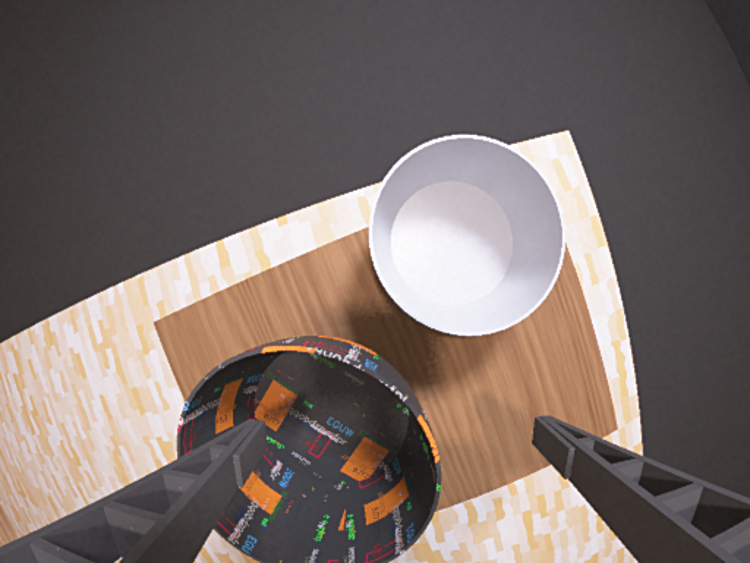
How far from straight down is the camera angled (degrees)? 3
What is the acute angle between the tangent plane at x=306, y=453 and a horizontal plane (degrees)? 0
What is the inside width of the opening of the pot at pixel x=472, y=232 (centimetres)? 12
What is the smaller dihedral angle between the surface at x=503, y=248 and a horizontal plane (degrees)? 0
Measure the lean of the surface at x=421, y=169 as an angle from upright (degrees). 8
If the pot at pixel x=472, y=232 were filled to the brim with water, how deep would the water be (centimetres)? 8
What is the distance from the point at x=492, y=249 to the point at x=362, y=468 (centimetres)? 22
